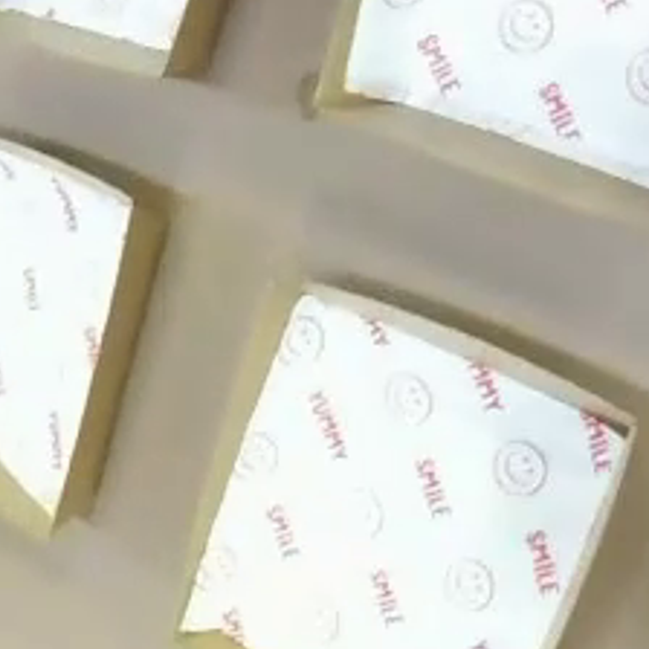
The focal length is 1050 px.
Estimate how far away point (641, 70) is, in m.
0.29
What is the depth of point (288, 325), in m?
0.35
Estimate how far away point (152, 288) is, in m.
0.41
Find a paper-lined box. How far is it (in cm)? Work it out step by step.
Pixel: (415, 537)
Edge pixels: (216, 470), (565, 619)
Size in the image = √((565 − 216)² + (619 − 470)²) = 379 px
Actual size ≈ 12.9 cm
Distance from the camera = focal length × actual size ÷ size in the image = 1050 × 12.9 ÷ 379 = 35.7 cm
